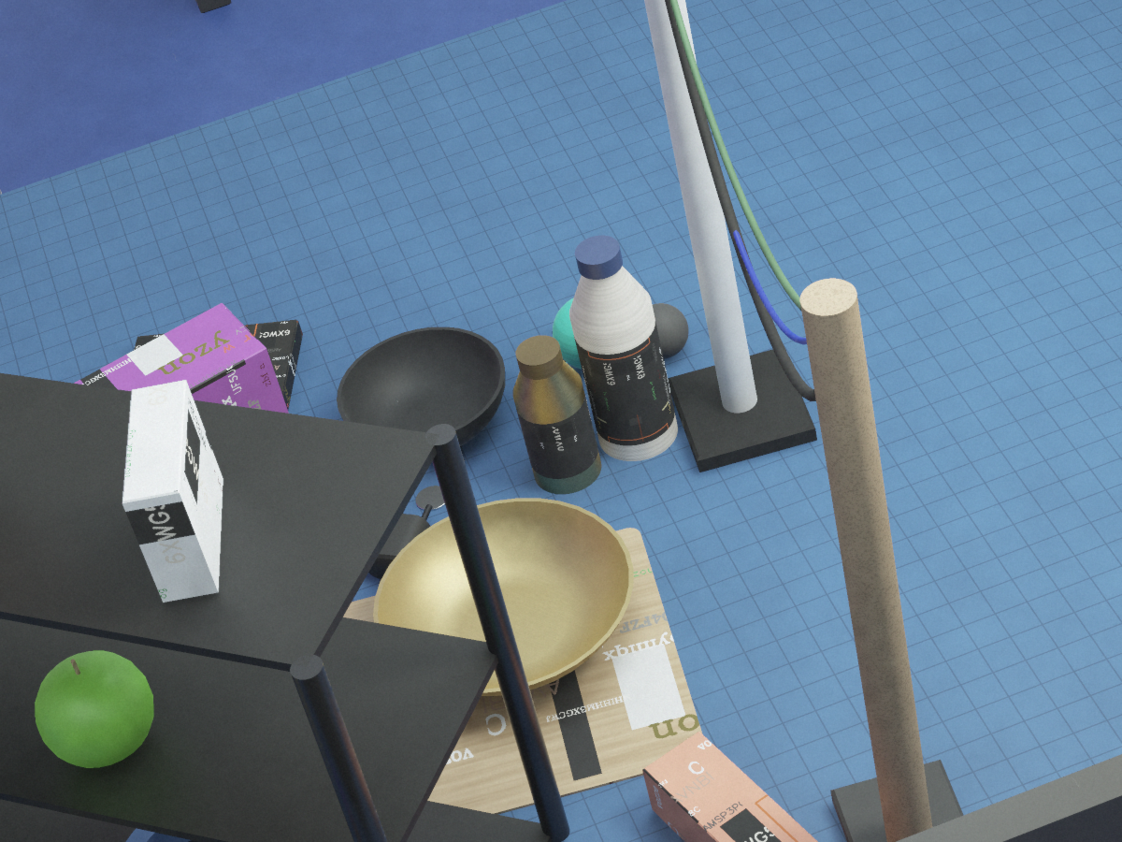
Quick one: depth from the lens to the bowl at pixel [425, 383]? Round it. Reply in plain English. The camera sees the bowl at pixel [425, 383] at a depth of 1.9 metres.
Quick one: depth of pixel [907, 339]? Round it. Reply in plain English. The camera sees pixel [907, 339] at a depth of 1.9 metres.
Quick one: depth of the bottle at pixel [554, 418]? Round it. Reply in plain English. The camera sees the bottle at pixel [554, 418] at a depth of 1.8 metres.
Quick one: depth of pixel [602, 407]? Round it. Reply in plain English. The camera sees pixel [602, 407] at a depth of 1.8 metres.
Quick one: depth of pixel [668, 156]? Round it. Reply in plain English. The camera sees pixel [668, 156] at a depth of 2.1 metres.
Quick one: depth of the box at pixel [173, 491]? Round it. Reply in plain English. The camera sees the box at pixel [173, 491] at a depth of 1.3 metres.
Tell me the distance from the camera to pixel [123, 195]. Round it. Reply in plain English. Seen from the camera, pixel [123, 195] lies at a depth of 2.2 metres.
